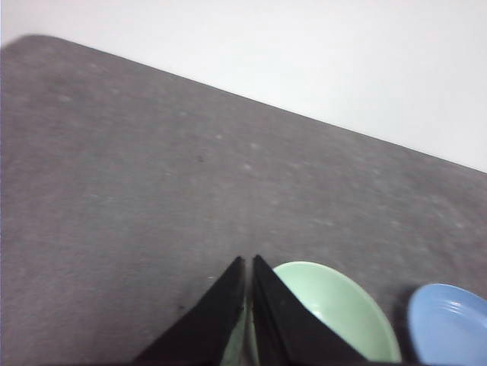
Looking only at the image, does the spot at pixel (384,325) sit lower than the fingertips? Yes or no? yes
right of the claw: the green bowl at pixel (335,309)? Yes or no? yes
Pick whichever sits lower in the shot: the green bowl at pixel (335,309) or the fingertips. the green bowl at pixel (335,309)
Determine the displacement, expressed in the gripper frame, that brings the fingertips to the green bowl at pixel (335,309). right: 3.4 inches, then down: 6.8 inches, then forward: 7.1 inches
